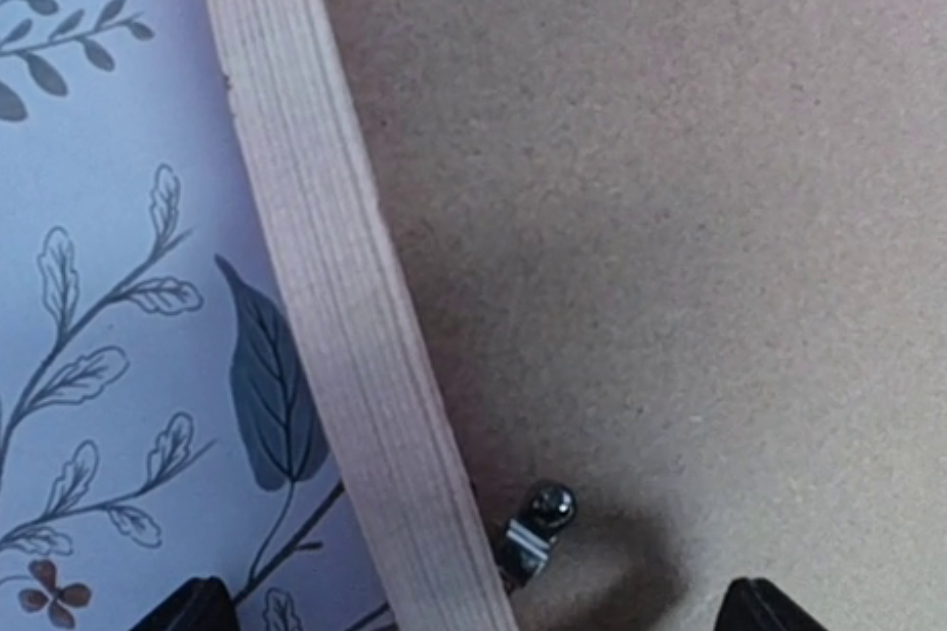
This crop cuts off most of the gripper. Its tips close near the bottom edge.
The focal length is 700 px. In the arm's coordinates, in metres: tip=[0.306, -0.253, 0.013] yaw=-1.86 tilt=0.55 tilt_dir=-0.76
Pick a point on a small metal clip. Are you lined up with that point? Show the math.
Small metal clip: pixel (525, 545)
Spot straight below the gripper: (477, 622)
Offset right in the image ≈ 0.008 m
Offset up in the image ≈ 0.011 m
Image right, in the arm's axes = (cos(yaw), sin(yaw)) = (cos(-1.86), sin(-1.86)) = (-0.285, -0.958)
Image up, in the arm's axes = (-sin(yaw), cos(yaw)) = (0.958, -0.285)
Move = offset right * image right + offset up * image up = 0.008 * (-0.285, -0.958) + 0.011 * (0.958, -0.285) = (0.008, -0.011) m
Goal = tip + move = (0.306, -0.253) + (0.008, -0.011) = (0.314, -0.264) m
Distance to move = sqrt(0.008^2 + (-0.011)^2) = 0.014 m
Lined up (within 0.02 m)? 0.014 < 0.02, so yes
